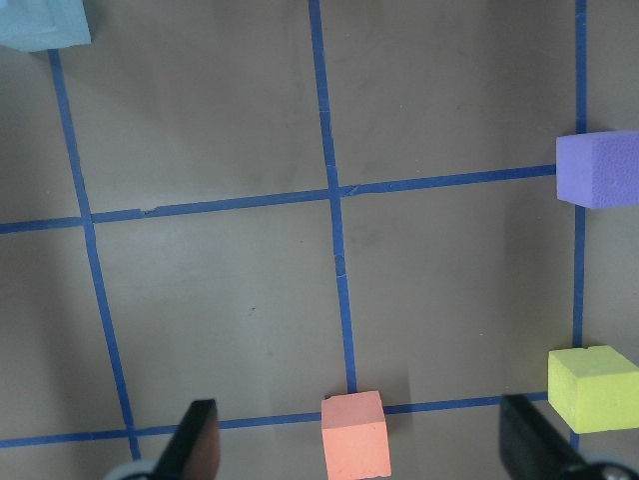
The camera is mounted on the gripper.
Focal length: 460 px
1. Pixel (131, 420) — depth? (in inches)
19.8
2. Roughly how far is pixel (318, 451) from pixel (166, 233) in the actual scene? (in inches)
11.3
3. Taking pixel (525, 404) as the reference, how far behind it is pixel (388, 395) in depth? (in inches)
14.2
4. Find the distance between pixel (318, 451) and the camera. (in inches)
20.1
